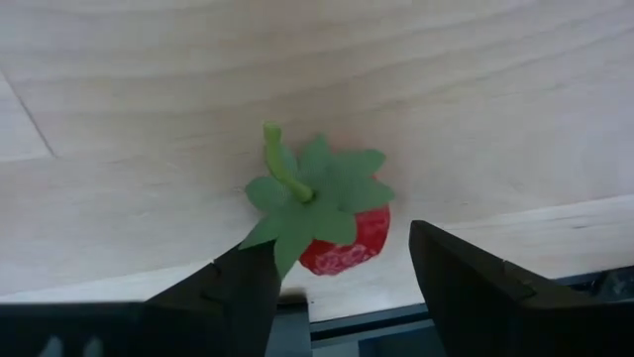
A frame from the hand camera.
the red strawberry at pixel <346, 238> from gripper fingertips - 32 millimeters
